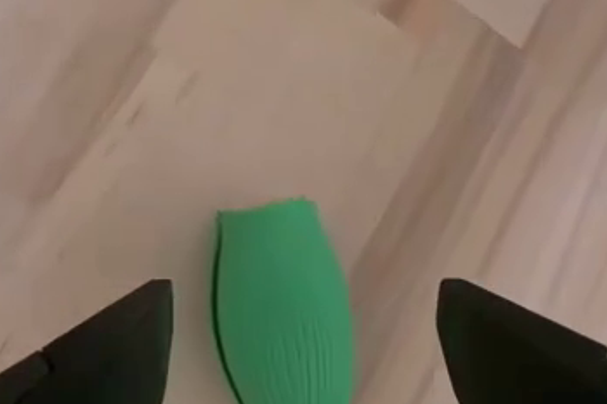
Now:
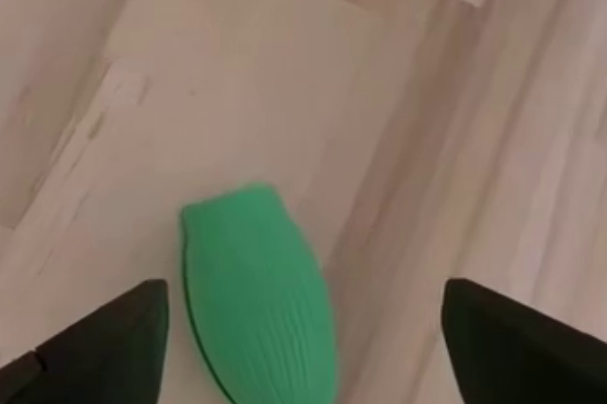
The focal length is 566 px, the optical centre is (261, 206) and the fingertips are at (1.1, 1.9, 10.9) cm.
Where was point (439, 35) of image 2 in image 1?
[478, 70]
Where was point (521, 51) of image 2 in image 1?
[552, 96]
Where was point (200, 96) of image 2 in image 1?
[241, 100]
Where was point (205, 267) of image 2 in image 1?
[236, 274]
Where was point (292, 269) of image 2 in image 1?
[325, 286]
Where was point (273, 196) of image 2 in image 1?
[311, 213]
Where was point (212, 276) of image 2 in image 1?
[242, 282]
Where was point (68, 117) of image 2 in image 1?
[109, 100]
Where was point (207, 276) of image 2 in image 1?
[237, 281]
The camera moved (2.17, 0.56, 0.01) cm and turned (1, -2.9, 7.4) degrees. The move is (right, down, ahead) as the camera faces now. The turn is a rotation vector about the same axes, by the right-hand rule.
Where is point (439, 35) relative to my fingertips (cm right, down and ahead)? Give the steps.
Same point in image 1: (478, 70)
Lens distortion: small
Corrected for the turn = (478, 70) rotated by (-1, 2.9, -7.4) degrees = (491, 49)
Disparity in x = 491 - 439 = 52 px
Pixels from centre = 491 - 261 = 230 px
Depth = (focal length * move right - pixels from centre * move ahead) / disparity = (566 * 2.17 - 230 * 0.01) / 52 = (1228.22 - 2.3) / 52 = 1225.92 / 52 = 23.6 cm
Right of the camera = (x - centre x) * depth / focal length = (439 - 261) * 23.6 / 566 = 7.4 cm
Down from the camera = (y - centre y) * depth / focal length = (35 - 206) * 23.6 / 566 = -7.1 cm
From the fingertips = (right, down, depth) - fingertips = (7.4, -7.1, 23.6) - (1.1, 1.9, 10.9) = (6.3, -9.0, 12.7) cm
Would the fingertips close on that exact spot? no
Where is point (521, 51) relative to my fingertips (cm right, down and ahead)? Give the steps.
Same point in image 1: (552, 96)
Lens distortion: small
Corrected for the turn = (552, 96) rotated by (-1, 2.9, -7.4) degrees = (571, 64)
Disparity in x = 571 - 521 = 50 px
Pixels from centre = 571 - 261 = 310 px
Depth = (focal length * move right - pixels from centre * move ahead) / disparity = (566 * 2.17 - 310 * 0.01) / 50 = (1228.22 - 3.1) / 50 = 1225.12 / 50 = 24.5 cm
Right of the camera = (x - centre x) * depth / focal length = (521 - 261) * 24.5 / 566 = 11.3 cm
Down from the camera = (y - centre y) * depth / focal length = (51 - 206) * 24.5 / 566 = -6.7 cm
From the fingertips = (right, down, depth) - fingertips = (11.3, -6.7, 24.5) - (1.1, 1.9, 10.9) = (10.2, -8.6, 13.6) cm
Would the fingertips close on that exact spot? no
